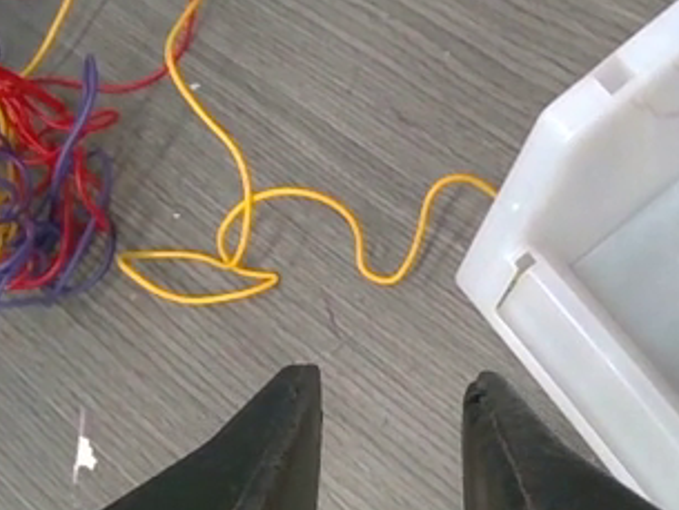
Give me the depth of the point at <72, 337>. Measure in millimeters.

328

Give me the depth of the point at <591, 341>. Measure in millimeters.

225

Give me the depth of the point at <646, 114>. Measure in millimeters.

212

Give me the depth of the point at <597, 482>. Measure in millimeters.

95

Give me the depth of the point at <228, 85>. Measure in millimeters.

330

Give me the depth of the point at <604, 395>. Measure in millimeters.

225

